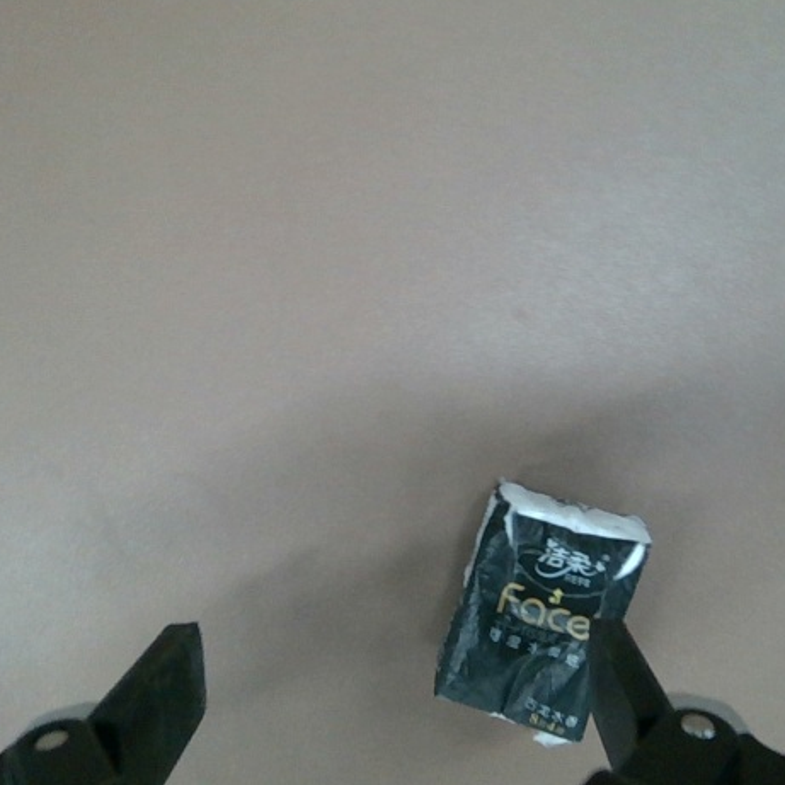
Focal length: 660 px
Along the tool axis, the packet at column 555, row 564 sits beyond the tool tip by 4.9 centimetres.
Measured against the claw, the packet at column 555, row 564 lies right.
